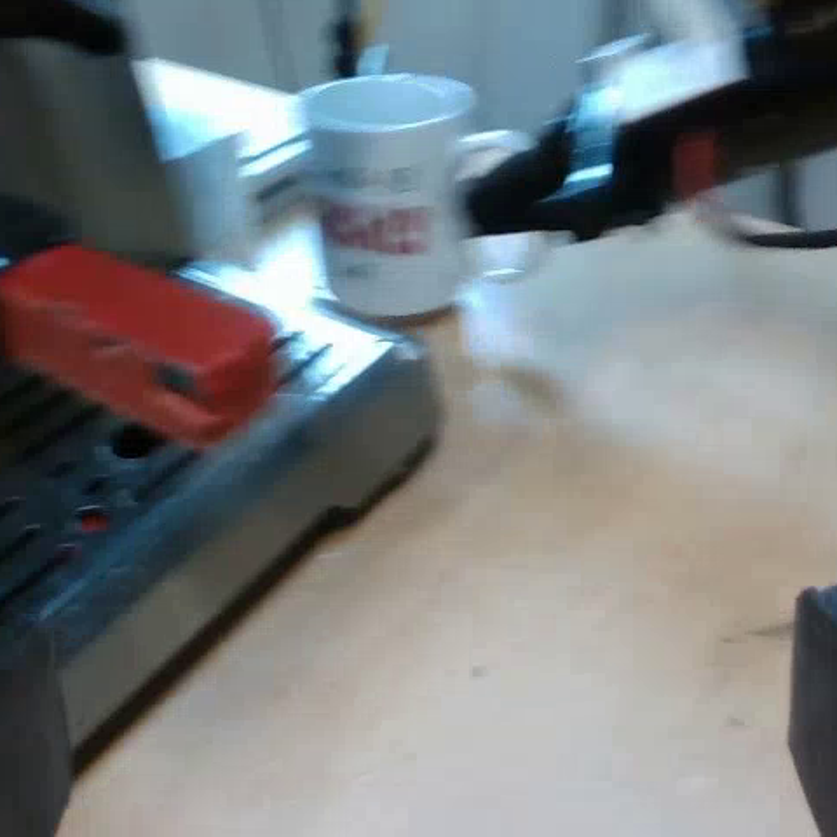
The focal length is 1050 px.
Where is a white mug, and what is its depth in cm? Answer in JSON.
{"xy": [391, 147], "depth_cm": 48.4}
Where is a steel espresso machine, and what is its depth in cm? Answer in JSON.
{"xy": [93, 443], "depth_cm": 36.7}
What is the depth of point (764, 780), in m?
0.33
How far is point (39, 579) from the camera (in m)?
0.32
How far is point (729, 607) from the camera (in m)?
0.39
